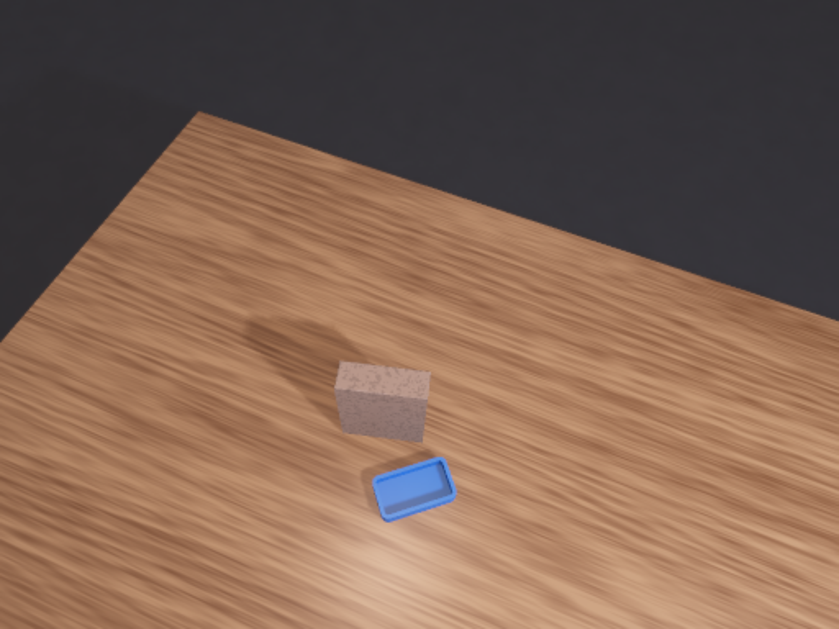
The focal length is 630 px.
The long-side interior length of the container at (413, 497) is 0.062m.
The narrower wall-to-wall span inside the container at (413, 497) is 0.032m.
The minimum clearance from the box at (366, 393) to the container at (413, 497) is 0.021m.
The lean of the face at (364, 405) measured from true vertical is 0 degrees.
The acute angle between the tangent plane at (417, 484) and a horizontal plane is 0 degrees.
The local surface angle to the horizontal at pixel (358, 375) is 0 degrees.
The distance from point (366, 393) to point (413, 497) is 0.120m.
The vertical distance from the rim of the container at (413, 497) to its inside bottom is 0.011m.
